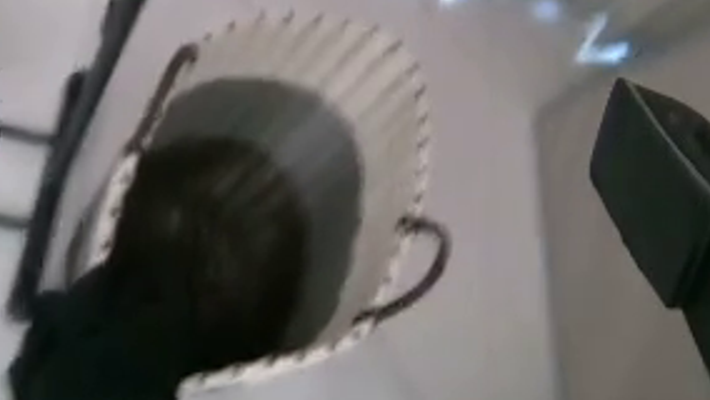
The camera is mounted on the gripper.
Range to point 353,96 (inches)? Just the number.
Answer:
41.6
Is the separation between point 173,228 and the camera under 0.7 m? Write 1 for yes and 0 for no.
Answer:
0
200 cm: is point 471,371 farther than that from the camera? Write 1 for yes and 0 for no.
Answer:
0
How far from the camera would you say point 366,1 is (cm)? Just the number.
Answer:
158.1
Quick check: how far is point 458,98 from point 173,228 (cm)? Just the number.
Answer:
67.1
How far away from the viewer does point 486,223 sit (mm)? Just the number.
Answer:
1535
